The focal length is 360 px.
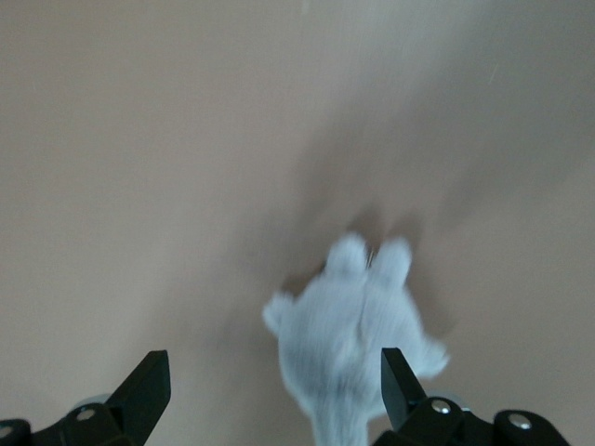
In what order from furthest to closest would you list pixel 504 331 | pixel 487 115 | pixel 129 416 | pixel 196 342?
pixel 196 342 > pixel 504 331 > pixel 487 115 > pixel 129 416

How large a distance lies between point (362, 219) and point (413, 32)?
0.116m

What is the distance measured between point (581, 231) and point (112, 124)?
12.48 inches

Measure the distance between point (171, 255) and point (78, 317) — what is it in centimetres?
10.5

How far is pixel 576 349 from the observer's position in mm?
235

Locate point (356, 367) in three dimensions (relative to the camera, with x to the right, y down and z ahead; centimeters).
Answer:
(3.4, 8.6, 21.5)

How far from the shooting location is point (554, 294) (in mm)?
230

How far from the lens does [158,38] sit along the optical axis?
0.234 meters

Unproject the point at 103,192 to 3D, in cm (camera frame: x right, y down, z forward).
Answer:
(-14.5, -2.3, 26.5)

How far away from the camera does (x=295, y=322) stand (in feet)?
0.772

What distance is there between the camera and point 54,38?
245 mm

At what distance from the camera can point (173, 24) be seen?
231 millimetres

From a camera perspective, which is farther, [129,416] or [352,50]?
[352,50]

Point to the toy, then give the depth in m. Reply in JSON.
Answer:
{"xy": [349, 334], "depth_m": 0.219}

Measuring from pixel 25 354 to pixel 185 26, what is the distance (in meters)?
0.304

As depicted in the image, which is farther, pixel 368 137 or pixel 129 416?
pixel 368 137

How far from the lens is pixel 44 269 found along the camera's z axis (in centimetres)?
28.9

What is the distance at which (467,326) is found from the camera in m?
0.243
